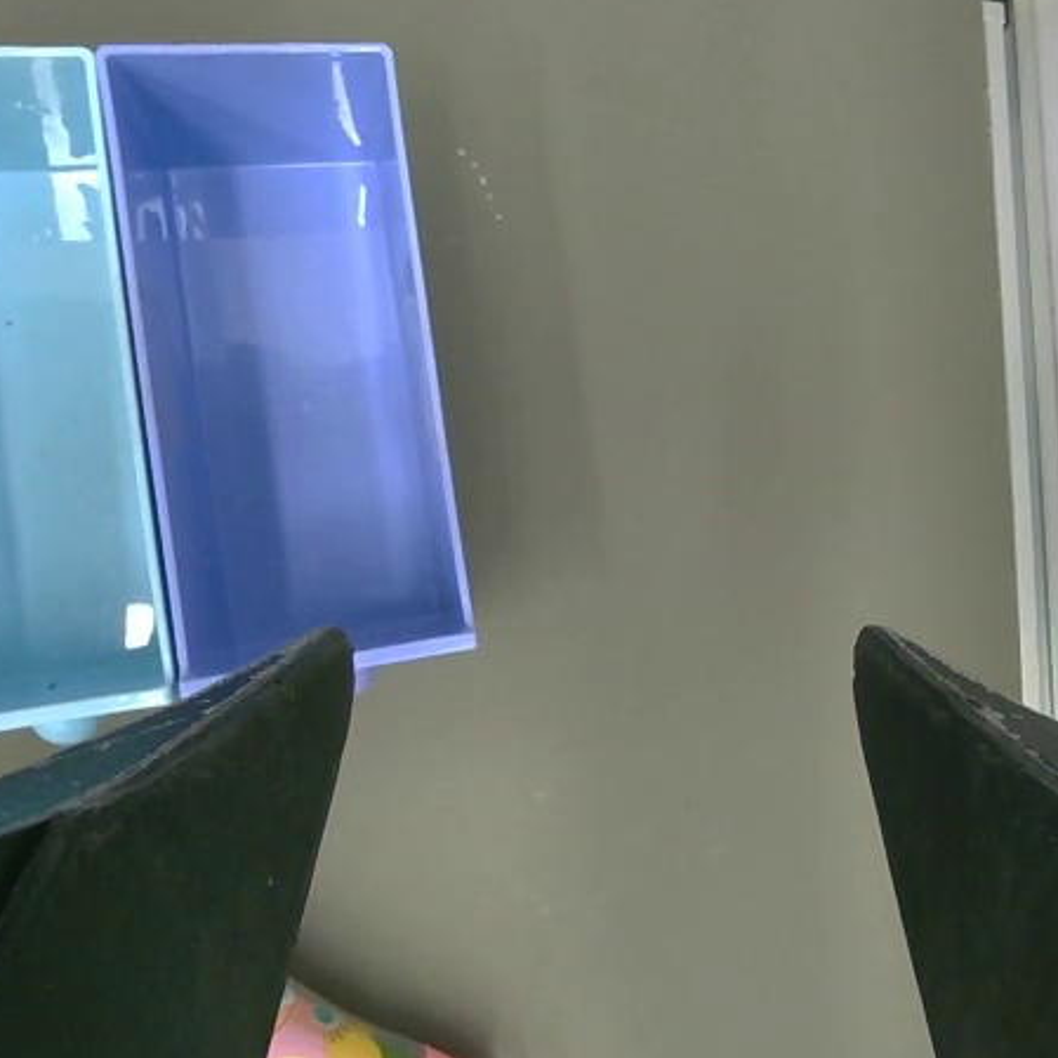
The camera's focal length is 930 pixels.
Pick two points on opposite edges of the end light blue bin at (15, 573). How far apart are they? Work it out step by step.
Actual span ≈ 16.8 cm
Edge pixels: (21, 50), (21, 724)
Apparent span = 724 − 50 = 674 px
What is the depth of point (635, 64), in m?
0.343
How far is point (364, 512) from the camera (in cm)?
31.2
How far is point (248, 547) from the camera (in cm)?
30.2
